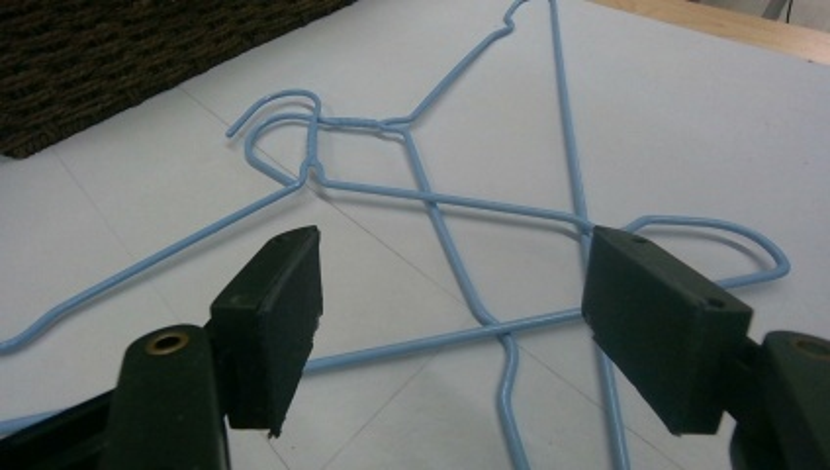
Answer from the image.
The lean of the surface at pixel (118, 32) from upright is 1 deg.
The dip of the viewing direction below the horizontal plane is 51 deg.
